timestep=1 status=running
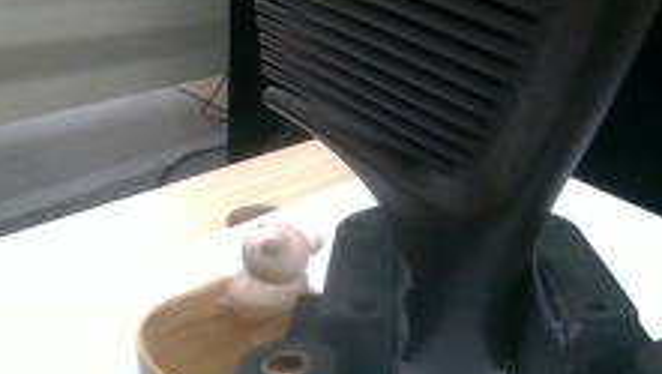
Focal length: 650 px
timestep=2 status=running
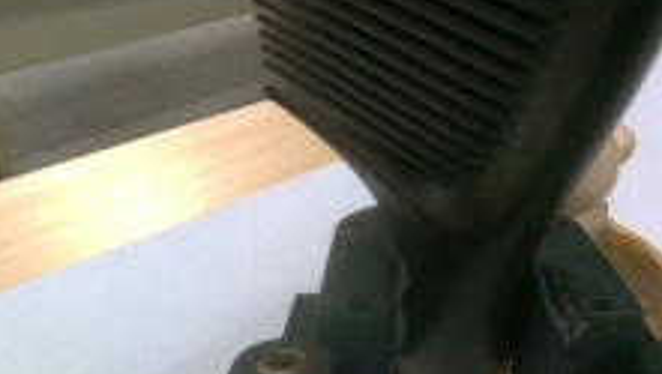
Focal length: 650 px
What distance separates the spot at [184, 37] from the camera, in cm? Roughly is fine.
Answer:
177 centimeters.
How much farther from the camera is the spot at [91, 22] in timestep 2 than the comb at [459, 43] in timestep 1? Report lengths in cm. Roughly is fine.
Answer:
128 centimeters.
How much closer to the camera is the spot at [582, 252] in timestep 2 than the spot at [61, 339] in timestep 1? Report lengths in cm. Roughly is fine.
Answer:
24 centimeters.
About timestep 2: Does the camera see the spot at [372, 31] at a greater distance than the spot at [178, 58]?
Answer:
No.
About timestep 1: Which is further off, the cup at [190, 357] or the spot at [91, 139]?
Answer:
The spot at [91, 139].
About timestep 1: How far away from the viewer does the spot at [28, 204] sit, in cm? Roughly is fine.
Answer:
165 centimeters.
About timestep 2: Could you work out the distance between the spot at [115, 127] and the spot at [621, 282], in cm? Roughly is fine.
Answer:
159 centimeters.
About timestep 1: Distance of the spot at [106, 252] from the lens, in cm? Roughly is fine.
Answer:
44 centimeters.
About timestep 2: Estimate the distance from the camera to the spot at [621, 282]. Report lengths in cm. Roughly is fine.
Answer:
8 centimeters.
